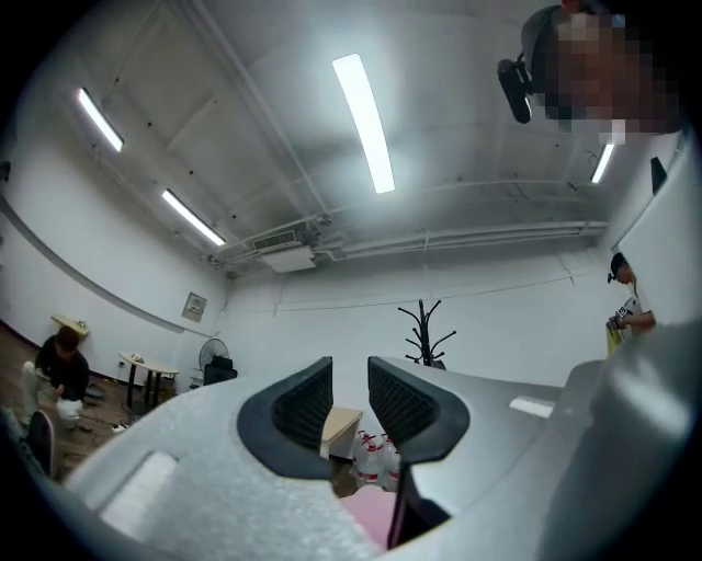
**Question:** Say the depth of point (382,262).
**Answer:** In this image, the depth of point (382,262) is roughly 285.3 cm.

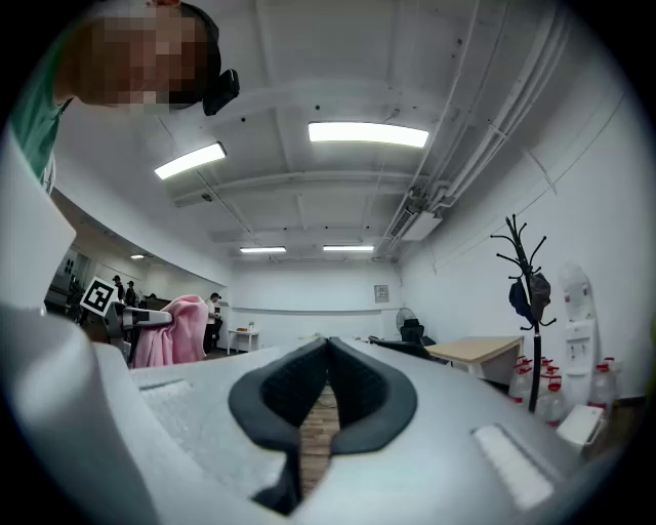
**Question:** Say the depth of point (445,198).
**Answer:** In this image, the depth of point (445,198) is roughly 214.0 cm.

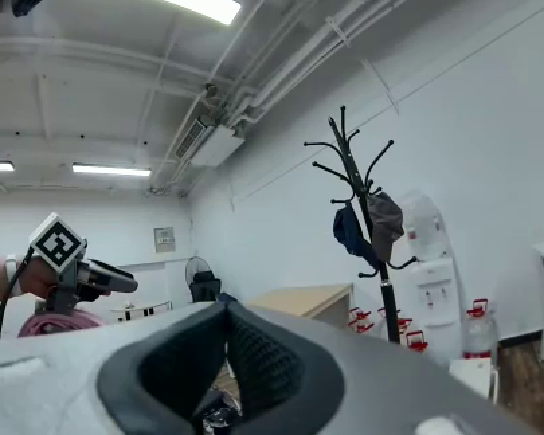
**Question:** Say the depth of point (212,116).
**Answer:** In this image, the depth of point (212,116) is roughly 265.2 cm.

